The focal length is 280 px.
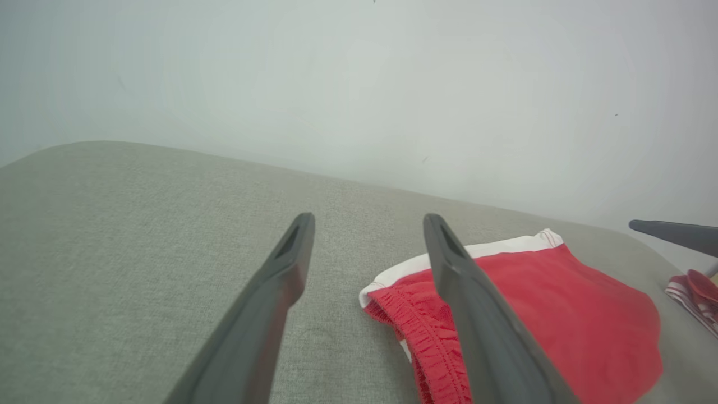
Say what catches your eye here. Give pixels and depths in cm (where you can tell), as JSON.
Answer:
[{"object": "cloth", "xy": [692, 291]}, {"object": "garment", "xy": [561, 303], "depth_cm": 26.1}]

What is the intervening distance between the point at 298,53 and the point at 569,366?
0.545 meters

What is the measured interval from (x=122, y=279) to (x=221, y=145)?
403 millimetres

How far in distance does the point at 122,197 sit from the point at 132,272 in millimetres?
106

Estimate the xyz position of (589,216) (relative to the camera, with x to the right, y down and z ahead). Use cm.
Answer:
(64.0, 0.8, 73.2)

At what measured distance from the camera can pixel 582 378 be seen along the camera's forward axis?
20.0 cm

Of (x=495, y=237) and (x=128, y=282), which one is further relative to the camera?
(x=495, y=237)

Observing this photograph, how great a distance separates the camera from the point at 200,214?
0.264 metres

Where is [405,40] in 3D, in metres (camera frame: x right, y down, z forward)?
(0.081, -0.302, 0.465)

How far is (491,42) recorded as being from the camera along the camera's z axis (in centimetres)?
47.7

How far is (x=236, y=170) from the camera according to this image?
35.7 centimetres

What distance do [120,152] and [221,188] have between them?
157mm

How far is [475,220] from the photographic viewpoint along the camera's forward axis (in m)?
0.399

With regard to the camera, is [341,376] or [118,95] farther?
[118,95]

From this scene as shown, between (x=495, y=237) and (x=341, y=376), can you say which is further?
(x=495, y=237)

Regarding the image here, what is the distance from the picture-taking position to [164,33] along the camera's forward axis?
1.386ft

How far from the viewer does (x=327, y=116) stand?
52.6cm

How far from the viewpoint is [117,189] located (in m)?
0.268
